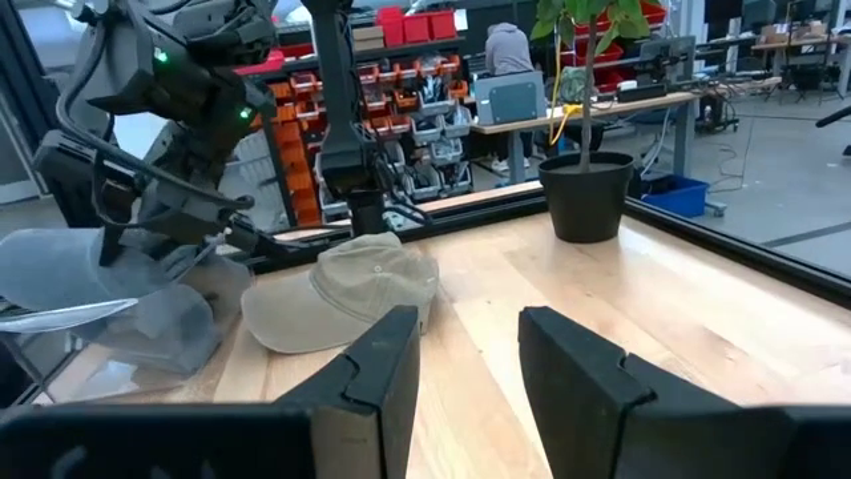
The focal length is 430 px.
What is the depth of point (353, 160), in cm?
58.4
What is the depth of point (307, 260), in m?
0.622
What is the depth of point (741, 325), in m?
0.356
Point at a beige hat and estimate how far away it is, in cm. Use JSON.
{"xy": [311, 310], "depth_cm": 42.6}
